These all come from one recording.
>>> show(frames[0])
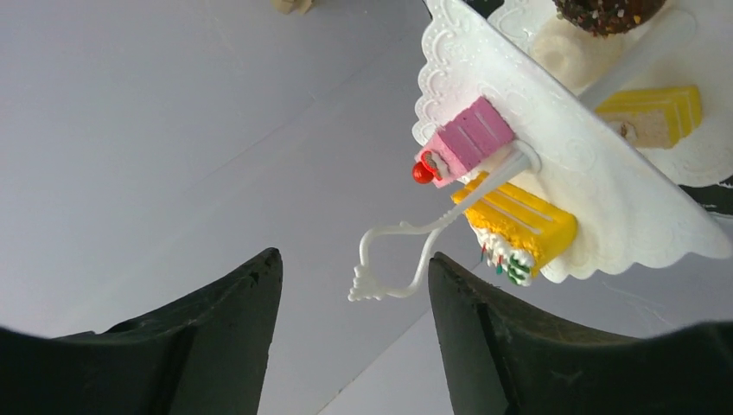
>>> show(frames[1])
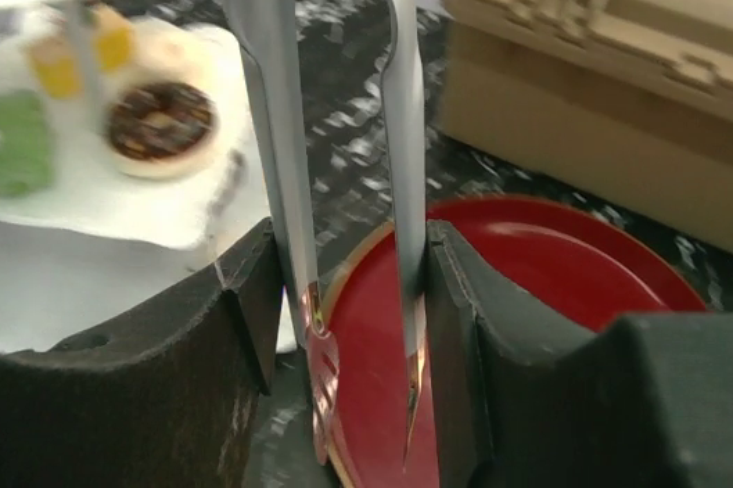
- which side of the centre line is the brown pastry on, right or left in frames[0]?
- right
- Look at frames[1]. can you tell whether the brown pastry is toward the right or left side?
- left
